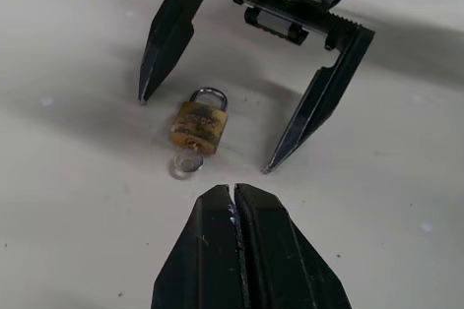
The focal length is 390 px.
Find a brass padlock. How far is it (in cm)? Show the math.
Location: (197, 129)
Opposite edges: (179, 111), (224, 127)
Size in the image = √((224 - 179)² + (127 - 111)²) = 48 px
Actual size ≈ 2.2 cm
Distance from the camera = focal length · actual size / size in the image = 390 · 2.2 / 48 = 17.9 cm
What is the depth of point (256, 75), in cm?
20.6
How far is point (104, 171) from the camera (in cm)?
15.8
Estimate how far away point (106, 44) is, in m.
0.20
